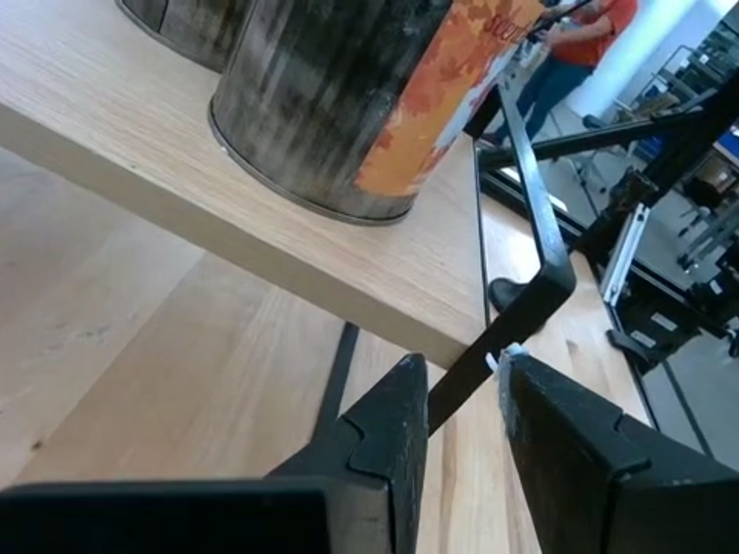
[request] If I'm looking through this camera, how far away is the surface at x=405, y=297?
[reply] ~14 cm
[request] Of the surface at x=367, y=456 and the surface at x=357, y=23, which has the smaller depth?
[reply] The surface at x=367, y=456
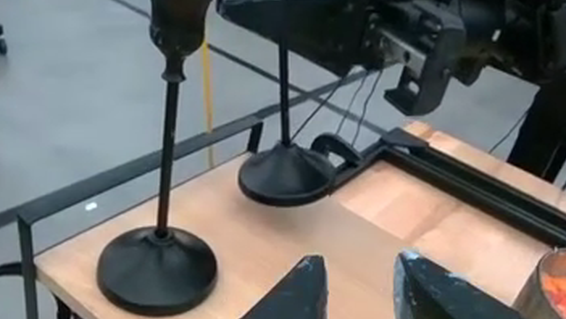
[request] If I'm looking through this camera, how far away is the surface at x=147, y=300?
[reply] ~28 cm
[request] Of the surface at x=191, y=256 and the surface at x=482, y=47, which has the smaller depth?
[reply] The surface at x=191, y=256
